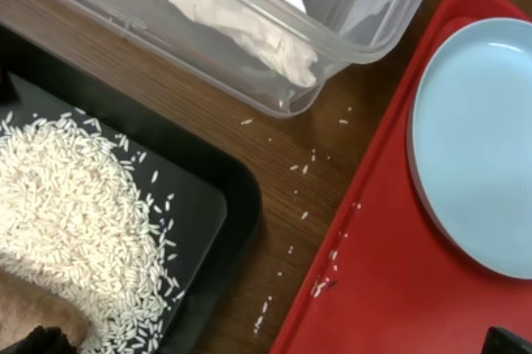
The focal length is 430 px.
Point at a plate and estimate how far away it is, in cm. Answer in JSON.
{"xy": [514, 144], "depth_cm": 31.5}
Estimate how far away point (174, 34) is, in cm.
24.6
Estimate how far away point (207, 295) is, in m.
0.228
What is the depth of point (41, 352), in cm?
8.3
